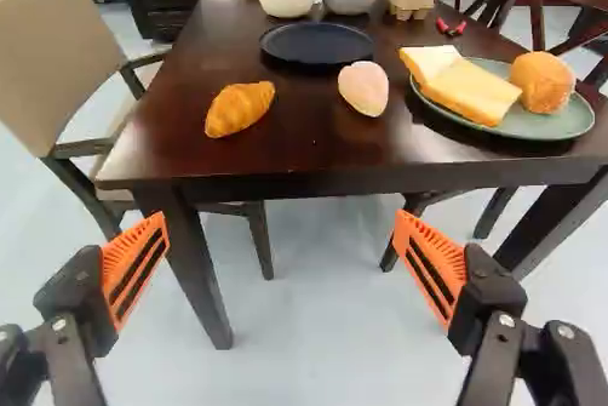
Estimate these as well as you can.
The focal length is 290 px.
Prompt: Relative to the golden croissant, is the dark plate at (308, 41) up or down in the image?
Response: Up.

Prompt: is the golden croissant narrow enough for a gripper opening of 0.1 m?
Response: Yes.

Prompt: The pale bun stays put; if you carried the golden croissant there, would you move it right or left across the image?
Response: Right.

